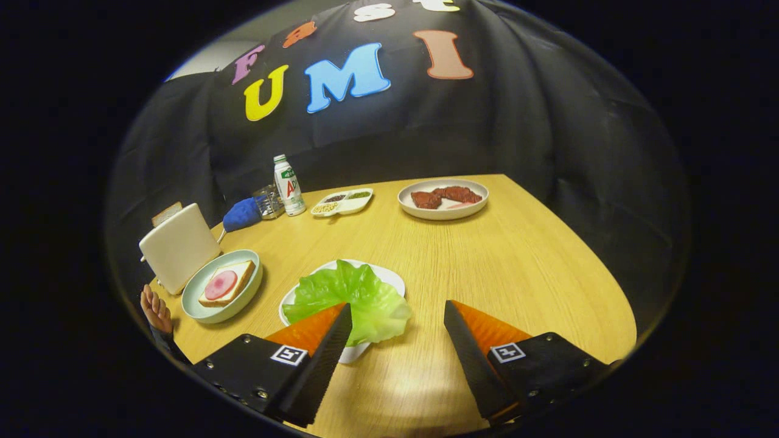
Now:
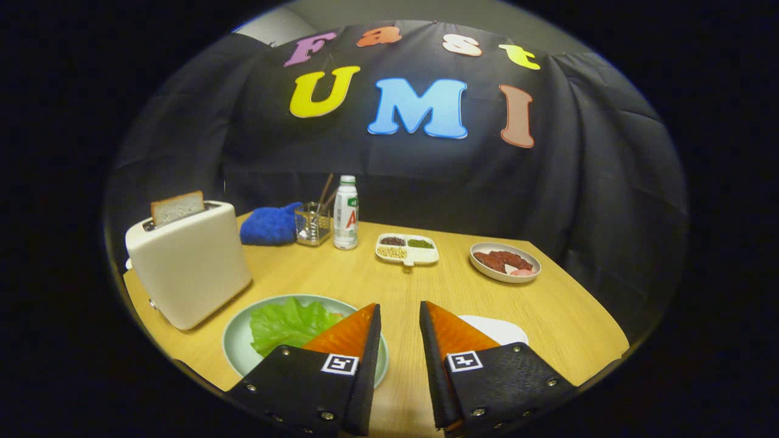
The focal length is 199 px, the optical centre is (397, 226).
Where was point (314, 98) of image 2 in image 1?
[261, 102]
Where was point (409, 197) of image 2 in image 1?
[356, 157]
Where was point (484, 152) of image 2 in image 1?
[414, 94]
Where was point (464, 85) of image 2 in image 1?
[378, 44]
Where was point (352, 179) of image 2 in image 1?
[282, 156]
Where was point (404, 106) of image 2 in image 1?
[330, 81]
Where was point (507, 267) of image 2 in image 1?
[446, 202]
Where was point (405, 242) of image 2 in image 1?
[345, 197]
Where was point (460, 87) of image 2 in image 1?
[375, 47]
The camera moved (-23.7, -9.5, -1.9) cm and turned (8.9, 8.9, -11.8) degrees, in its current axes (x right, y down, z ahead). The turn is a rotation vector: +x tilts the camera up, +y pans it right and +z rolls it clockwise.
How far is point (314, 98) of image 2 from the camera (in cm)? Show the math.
Match in image 1: (261, 102)
Lens distortion: too large to triangulate
Depth ≈ 60.3 cm
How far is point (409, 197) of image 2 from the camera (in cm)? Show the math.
Match in image 1: (356, 157)
Lens distortion: too large to triangulate
Depth ≈ 68.8 cm
